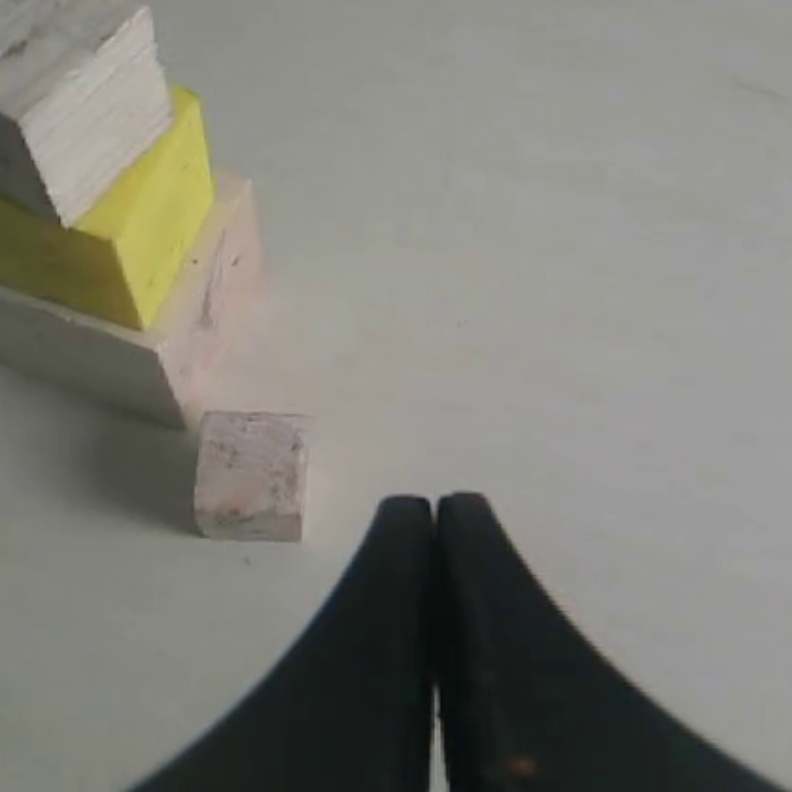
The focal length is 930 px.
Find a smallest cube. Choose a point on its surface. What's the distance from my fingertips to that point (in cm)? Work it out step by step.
Where the fingertips would meet: pixel (434, 566), depth ~ 12.0 cm
Smallest cube: pixel (250, 482), depth ~ 34.2 cm
Ahead = object depth - fingertip depth = 34.2 - 12.0 = 22.2 cm
Right of the fingertips ~ -6.4 cm
Down from the fingertips ~ 3.2 cm
Straight-line distance = sqrt(ahead**2 + right**2 + down**2) = sqrt(22.2**2 + (-6.4)**2 + 3.2**2) = 23.3 cm
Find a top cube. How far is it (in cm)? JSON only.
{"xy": [23, 68], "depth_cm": 24.0}
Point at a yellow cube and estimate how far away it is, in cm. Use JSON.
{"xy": [112, 265], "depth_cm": 28.8}
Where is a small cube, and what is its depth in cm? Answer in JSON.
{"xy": [150, 371], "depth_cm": 34.0}
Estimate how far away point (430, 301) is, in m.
0.429
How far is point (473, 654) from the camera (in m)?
0.081
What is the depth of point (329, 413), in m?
0.399
